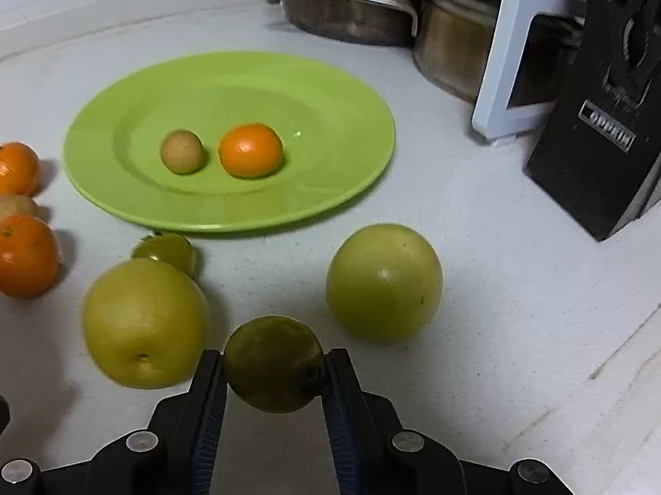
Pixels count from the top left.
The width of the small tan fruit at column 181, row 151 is 2.9 cm.
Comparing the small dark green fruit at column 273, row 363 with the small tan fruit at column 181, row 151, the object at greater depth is the small tan fruit.
